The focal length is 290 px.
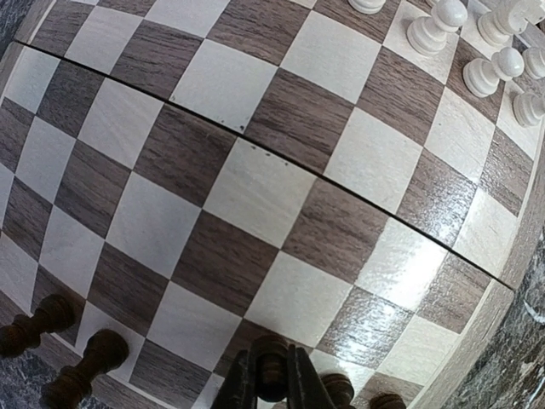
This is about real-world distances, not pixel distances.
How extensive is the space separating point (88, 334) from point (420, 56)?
0.184m

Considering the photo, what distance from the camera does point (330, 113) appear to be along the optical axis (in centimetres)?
9.8

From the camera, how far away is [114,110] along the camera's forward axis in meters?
0.099

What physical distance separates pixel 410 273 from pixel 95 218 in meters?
0.124

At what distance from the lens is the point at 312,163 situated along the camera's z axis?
0.324 ft

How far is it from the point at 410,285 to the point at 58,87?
0.168 metres

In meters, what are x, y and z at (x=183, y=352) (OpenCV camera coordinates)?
(-0.033, 0.059, 0.105)

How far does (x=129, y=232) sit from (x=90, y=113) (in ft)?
0.166

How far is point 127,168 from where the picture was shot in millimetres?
100

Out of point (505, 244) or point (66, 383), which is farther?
point (505, 244)

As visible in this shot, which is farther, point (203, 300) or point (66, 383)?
point (203, 300)

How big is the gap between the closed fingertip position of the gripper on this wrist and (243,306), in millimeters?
23

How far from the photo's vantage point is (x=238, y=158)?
99 mm

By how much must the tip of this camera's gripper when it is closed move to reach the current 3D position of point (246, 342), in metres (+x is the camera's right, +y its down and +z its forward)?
(-0.010, -0.002, 0.011)

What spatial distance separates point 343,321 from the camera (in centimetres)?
10.2

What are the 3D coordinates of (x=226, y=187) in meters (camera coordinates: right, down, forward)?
(-0.013, -0.006, 0.100)

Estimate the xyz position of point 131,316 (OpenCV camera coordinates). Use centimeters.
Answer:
(-5.4, 4.5, 10.4)

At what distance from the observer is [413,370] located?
0.339 ft

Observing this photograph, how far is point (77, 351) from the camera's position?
0.350 ft

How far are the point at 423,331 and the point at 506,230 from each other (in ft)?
0.191

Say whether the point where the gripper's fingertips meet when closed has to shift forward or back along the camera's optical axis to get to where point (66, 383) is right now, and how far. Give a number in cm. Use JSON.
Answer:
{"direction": "back", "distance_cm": 2.4}

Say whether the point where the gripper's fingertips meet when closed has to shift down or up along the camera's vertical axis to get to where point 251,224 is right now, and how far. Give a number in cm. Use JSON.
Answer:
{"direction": "up", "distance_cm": 4.7}

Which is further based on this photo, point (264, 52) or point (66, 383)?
point (264, 52)

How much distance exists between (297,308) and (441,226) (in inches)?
2.51

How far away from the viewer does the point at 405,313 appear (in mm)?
102
